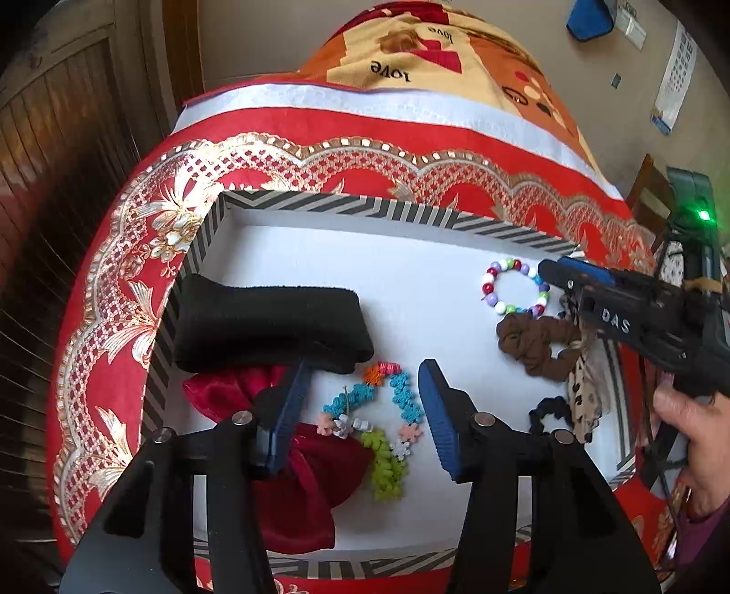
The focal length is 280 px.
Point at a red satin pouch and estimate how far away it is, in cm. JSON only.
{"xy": [310, 475], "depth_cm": 11.4}
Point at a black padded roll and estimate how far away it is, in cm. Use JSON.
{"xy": [269, 326], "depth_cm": 13.1}
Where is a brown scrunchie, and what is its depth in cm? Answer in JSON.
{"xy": [535, 341], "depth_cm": 16.3}
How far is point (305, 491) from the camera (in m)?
0.108
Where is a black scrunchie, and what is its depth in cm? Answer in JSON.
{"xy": [547, 411], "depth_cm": 15.7}
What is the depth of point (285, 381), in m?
0.100
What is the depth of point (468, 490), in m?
0.134
